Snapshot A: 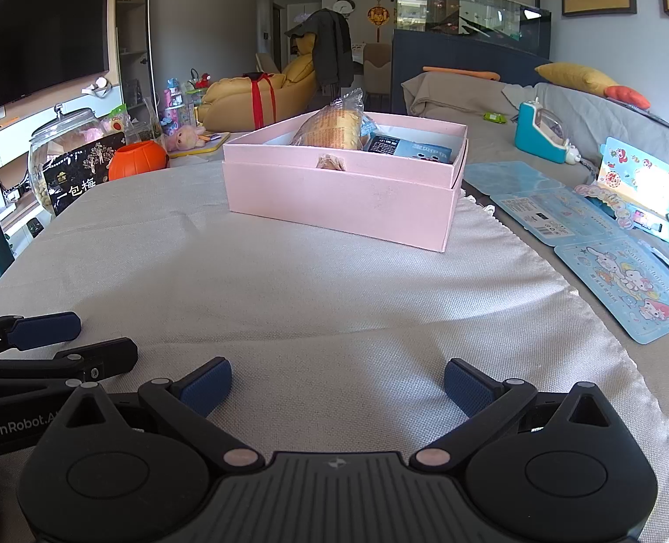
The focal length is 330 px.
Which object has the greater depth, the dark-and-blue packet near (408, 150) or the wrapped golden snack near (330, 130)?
the dark-and-blue packet
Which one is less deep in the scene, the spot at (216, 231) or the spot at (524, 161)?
the spot at (216, 231)
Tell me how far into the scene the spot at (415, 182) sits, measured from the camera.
211 millimeters
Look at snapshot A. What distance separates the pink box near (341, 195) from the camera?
240 millimeters
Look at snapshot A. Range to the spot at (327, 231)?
259 millimeters
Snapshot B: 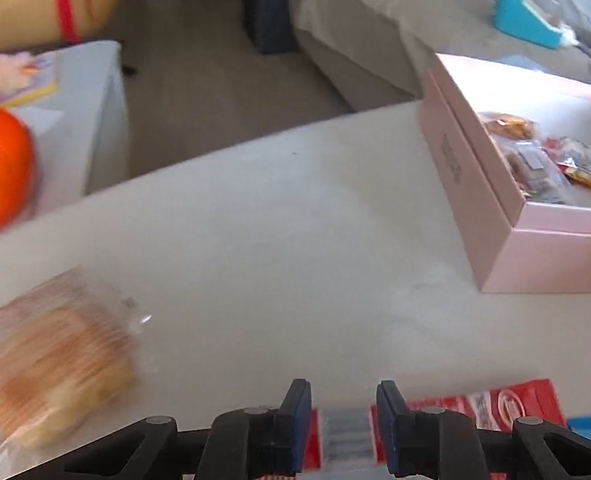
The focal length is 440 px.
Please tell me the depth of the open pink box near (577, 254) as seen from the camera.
212 millimeters
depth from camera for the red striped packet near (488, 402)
175 millimeters
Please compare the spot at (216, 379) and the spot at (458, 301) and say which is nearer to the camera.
the spot at (216, 379)
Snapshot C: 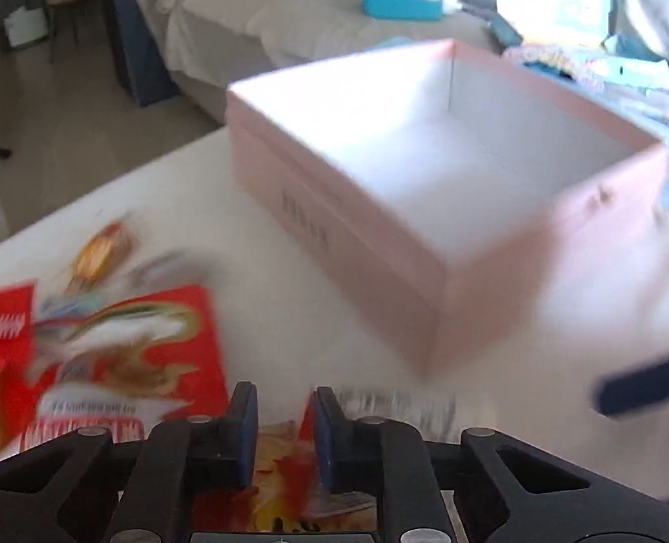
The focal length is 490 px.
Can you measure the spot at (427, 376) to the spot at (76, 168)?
1557 millimeters
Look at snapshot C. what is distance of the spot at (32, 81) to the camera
2220 millimeters
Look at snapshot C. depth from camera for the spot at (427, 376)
203 millimeters
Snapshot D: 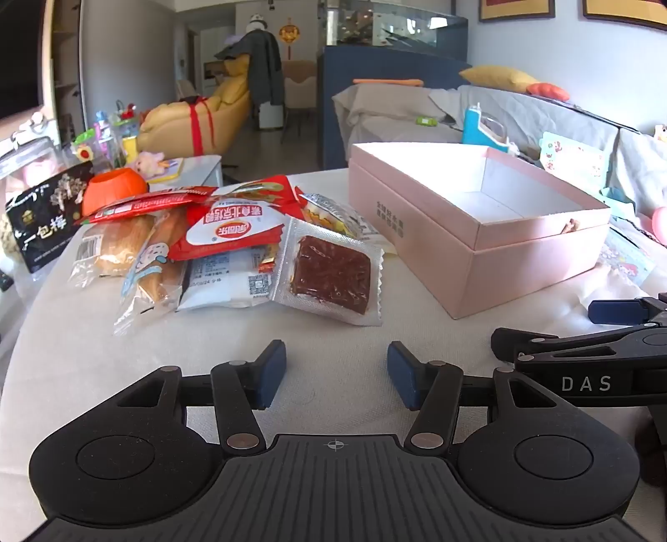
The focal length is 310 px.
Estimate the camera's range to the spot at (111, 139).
2342 millimeters
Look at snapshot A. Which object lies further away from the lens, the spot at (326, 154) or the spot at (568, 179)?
the spot at (568, 179)
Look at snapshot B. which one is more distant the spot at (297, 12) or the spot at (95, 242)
the spot at (297, 12)
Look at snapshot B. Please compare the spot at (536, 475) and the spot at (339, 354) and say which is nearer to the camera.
the spot at (536, 475)
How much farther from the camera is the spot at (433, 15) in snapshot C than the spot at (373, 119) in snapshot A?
549 millimeters
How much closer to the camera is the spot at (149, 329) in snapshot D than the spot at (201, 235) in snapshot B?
88 millimeters
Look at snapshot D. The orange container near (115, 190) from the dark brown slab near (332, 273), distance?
520 millimeters
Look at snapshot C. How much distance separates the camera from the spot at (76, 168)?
1429 millimeters
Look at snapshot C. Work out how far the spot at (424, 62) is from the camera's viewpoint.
360 millimeters
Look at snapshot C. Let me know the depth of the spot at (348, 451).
96 millimeters
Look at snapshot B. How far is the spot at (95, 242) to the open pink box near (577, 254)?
285 millimeters
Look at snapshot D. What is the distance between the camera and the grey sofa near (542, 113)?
956 millimeters
